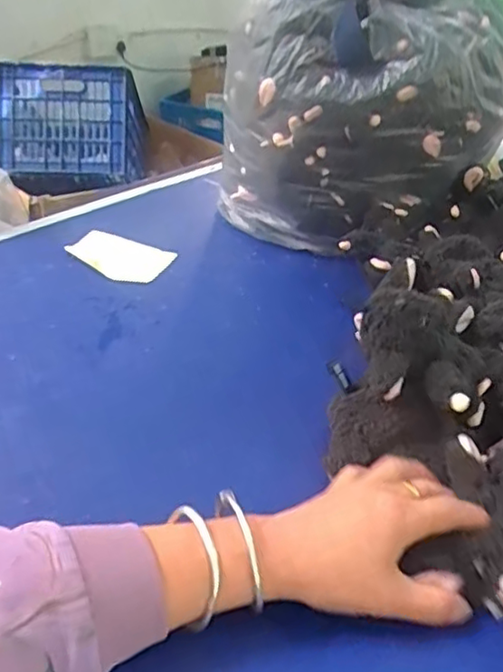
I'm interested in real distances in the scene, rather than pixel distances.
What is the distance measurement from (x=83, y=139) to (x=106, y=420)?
1239mm

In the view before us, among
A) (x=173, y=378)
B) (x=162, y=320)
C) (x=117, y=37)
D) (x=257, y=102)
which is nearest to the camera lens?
(x=173, y=378)

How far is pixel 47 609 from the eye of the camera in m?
0.310

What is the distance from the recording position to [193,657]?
35.3 cm

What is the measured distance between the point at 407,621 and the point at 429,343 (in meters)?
0.200

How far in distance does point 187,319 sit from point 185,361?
72 mm

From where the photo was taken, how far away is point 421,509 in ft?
1.288

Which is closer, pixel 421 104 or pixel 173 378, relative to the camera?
pixel 173 378

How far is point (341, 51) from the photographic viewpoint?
0.686m

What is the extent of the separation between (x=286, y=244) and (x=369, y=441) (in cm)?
39.3

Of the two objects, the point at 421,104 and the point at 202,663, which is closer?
the point at 202,663

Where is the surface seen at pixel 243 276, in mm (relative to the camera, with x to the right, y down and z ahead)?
(-9, -73, 745)

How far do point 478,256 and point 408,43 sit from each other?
0.259m

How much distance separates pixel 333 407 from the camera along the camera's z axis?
19.87 inches

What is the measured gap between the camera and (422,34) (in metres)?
0.667

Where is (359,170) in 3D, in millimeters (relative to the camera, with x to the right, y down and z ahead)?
(134, -204, 745)

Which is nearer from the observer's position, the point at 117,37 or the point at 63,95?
the point at 63,95

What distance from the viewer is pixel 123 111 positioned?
5.136ft

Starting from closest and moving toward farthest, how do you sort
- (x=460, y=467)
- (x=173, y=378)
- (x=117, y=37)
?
(x=460, y=467)
(x=173, y=378)
(x=117, y=37)

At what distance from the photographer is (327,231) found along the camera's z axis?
31.27 inches

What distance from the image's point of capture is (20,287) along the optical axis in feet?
2.201

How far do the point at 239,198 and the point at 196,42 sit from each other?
153.3 cm

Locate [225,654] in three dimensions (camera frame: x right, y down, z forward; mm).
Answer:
(-14, 180, 355)
